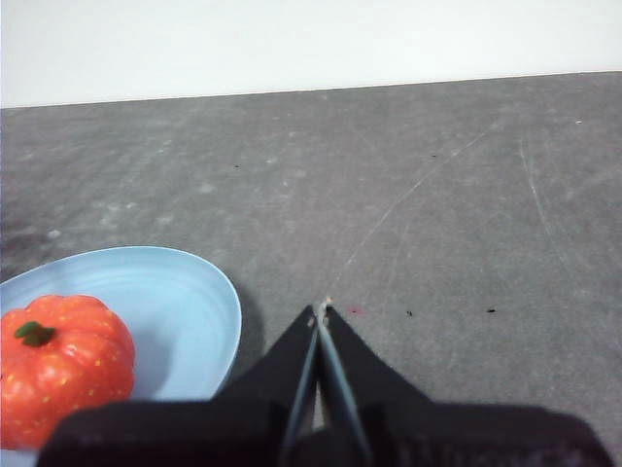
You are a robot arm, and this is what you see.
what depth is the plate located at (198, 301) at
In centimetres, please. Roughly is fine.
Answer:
31 cm.
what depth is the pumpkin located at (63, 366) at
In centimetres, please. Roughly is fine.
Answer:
20 cm.
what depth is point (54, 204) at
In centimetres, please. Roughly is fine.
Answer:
46 cm.
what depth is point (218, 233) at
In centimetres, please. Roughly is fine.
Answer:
39 cm.
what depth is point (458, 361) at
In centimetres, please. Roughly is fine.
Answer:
26 cm.
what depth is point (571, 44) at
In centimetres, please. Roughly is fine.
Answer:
68 cm.
